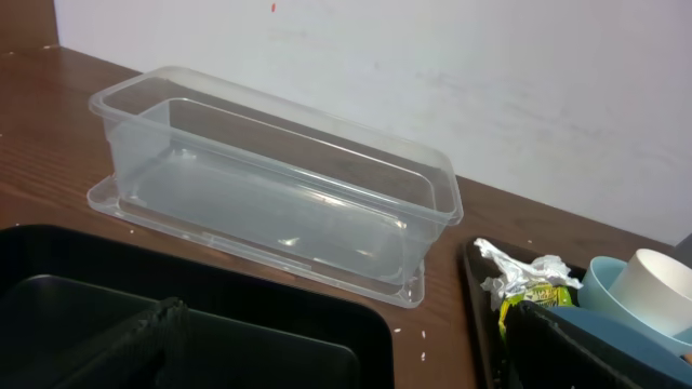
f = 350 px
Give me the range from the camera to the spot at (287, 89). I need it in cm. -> 58.4 cm.
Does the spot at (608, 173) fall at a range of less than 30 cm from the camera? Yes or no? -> No.
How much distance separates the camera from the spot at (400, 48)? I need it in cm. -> 53.5 cm.
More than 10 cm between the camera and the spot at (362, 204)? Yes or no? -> Yes.
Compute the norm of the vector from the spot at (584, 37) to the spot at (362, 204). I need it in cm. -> 46.1 cm.
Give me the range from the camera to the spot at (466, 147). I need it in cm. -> 60.4 cm.
